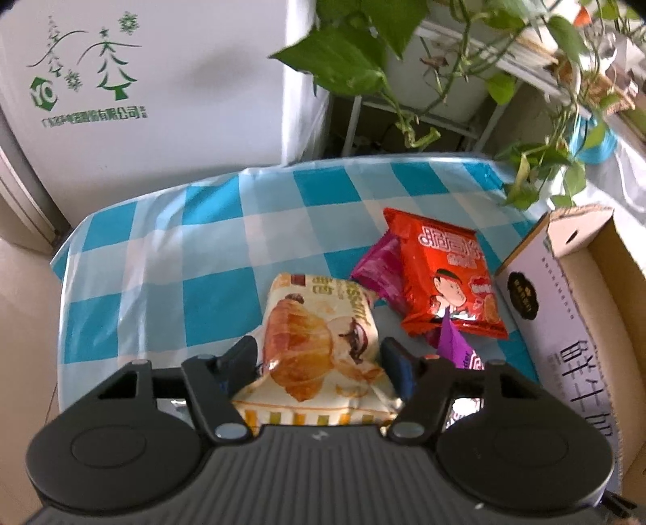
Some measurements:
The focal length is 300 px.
For point [452, 235] versus point [380, 68], closer to the camera is point [380, 68].
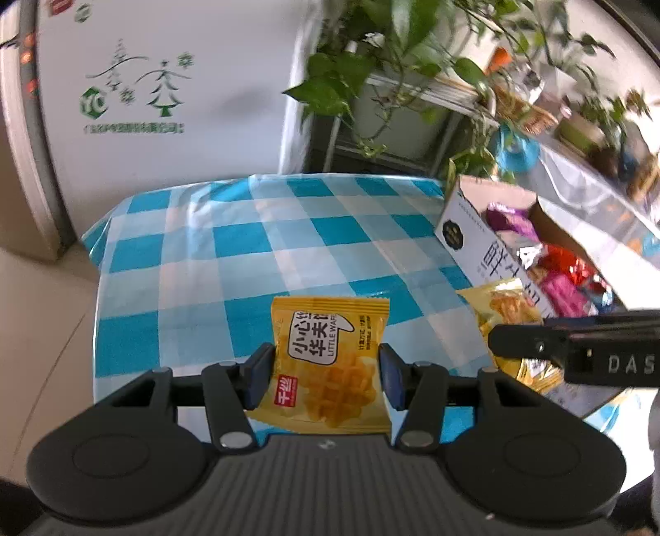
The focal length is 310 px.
For point [309, 32] versus point [106, 138], closer to the camera is point [309, 32].
